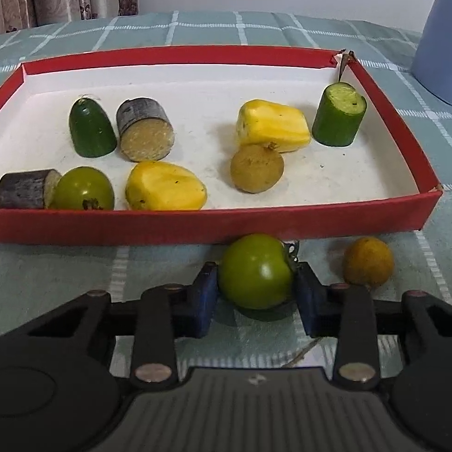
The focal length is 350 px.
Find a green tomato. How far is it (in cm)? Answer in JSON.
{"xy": [256, 271], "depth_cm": 13.0}
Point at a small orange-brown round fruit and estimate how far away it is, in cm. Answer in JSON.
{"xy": [367, 262], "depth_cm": 16.3}
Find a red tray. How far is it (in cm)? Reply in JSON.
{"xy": [185, 225], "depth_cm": 16.2}
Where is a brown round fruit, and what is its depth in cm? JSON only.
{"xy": [257, 167], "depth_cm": 19.8}
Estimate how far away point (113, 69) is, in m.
0.29
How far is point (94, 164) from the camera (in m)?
0.22
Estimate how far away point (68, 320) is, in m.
0.08
